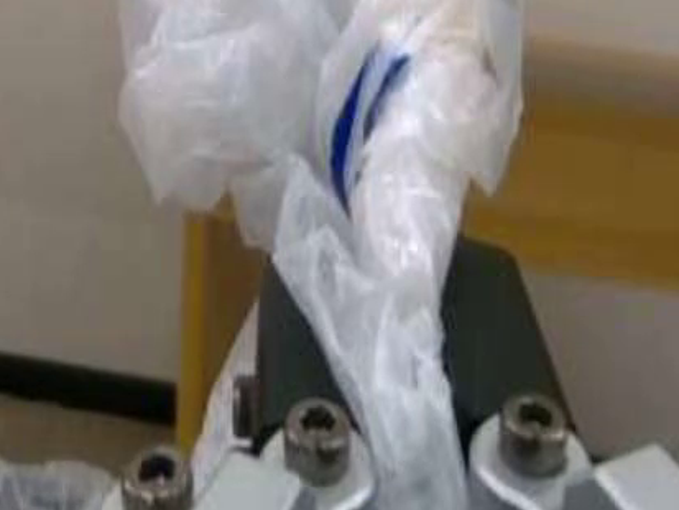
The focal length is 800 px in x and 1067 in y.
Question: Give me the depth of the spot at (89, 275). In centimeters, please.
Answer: Around 109.3 cm.

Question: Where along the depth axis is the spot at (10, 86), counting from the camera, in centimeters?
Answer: Roughly 103.5 cm from the viewpoint.

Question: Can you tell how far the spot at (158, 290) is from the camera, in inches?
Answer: Estimated at 42.9 in.

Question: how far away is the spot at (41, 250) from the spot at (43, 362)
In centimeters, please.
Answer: They're about 12.8 cm apart.

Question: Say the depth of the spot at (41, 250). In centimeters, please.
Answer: 109.0 cm.

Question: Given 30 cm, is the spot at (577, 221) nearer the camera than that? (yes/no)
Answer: no

